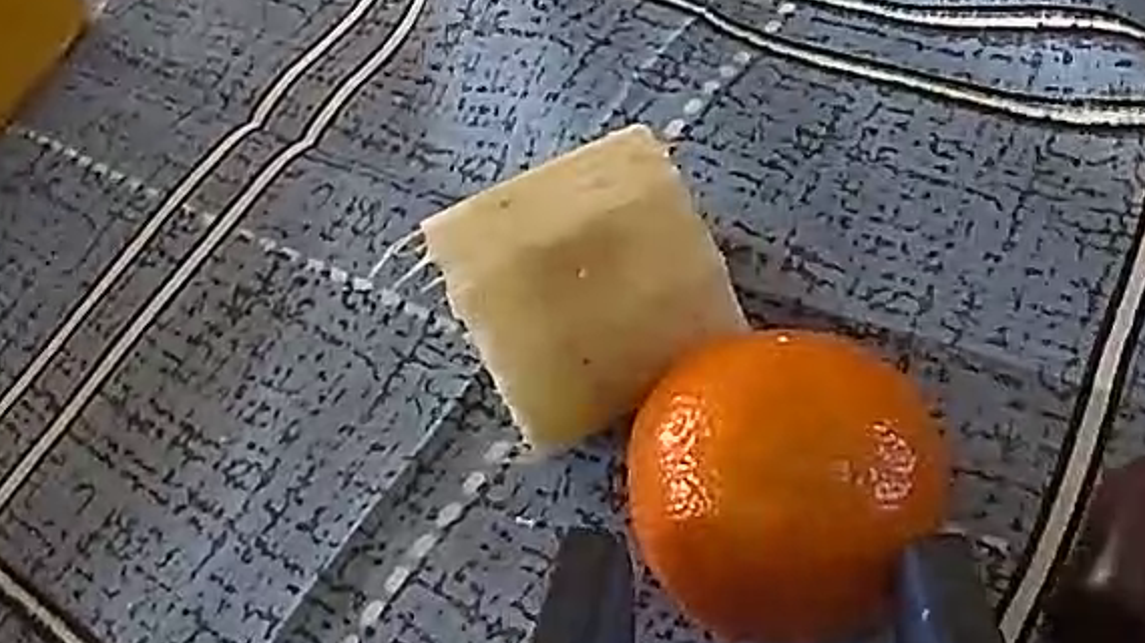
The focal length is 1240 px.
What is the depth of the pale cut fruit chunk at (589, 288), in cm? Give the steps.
Physical span ≈ 3.1 cm
Edge pixels: (473, 347), (711, 228)
Span in pixels = √((711 - 473)² + (347 - 228)²) = 266 px
Depth = focal length × physical span / span in pixels = 1240 × 3.1 / 266 = 14.5 cm
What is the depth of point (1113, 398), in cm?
15.0
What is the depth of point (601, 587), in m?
0.107
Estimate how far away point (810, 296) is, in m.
0.165
